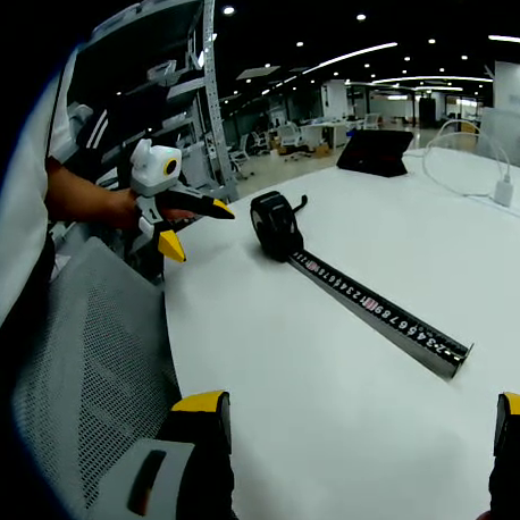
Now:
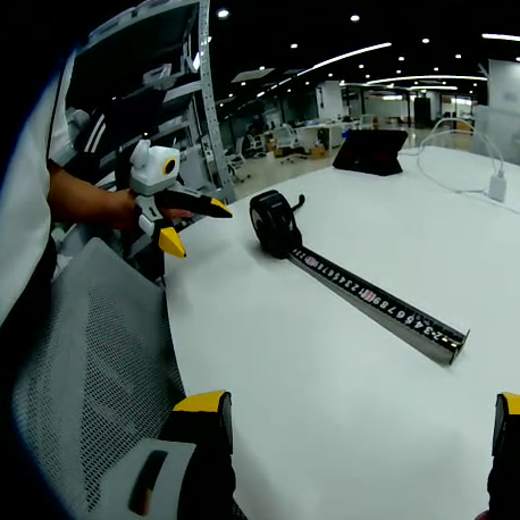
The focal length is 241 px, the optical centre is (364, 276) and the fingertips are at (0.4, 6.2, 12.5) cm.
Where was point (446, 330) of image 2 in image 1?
[449, 342]
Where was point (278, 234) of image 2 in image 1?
[279, 237]
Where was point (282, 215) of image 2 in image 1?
[283, 217]
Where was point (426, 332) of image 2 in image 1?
[428, 344]
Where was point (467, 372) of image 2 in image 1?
[469, 385]
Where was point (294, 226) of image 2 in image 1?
[296, 228]
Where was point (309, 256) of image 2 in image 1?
[310, 260]
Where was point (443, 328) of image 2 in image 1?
[446, 341]
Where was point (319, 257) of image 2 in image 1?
[320, 261]
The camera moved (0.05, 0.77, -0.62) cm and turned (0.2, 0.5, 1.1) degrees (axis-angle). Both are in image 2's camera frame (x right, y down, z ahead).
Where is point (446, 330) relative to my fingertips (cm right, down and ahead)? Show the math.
Same point in image 1: (449, 342)
Lens distortion: too large to triangulate
Depth ≈ 18.7 cm
Right of the camera ≈ 6.7 cm
Down from the camera ≈ 4.4 cm
Offset = (right, down, depth) − fingertips = (6.7, 4.4, 18.7) − (0.4, 6.2, 12.5) = (6.3, -1.8, 6.2) cm
If I closed now, would that point be between the fingertips? no
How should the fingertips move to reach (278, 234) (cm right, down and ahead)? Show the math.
Same point in image 1: (279, 237)
Lens distortion: small
Without the rotation = (279, 237) rotated by (-0.2, -0.5, -1.1) degrees = (276, 239)
Shift in y = 239 − 234 = 5 px, too small to triangulate
Depth ≈ 29.7 cm
Right of the camera ≈ -11.2 cm
Down from the camera ≈ -5.5 cm
Offset = (right, down, depth) − fingertips = (-11.2, -5.5, 29.7) − (0.4, 6.2, 12.5) = (-11.6, -11.7, 17.2) cm
If I closed now, would that point be between the fingertips? no
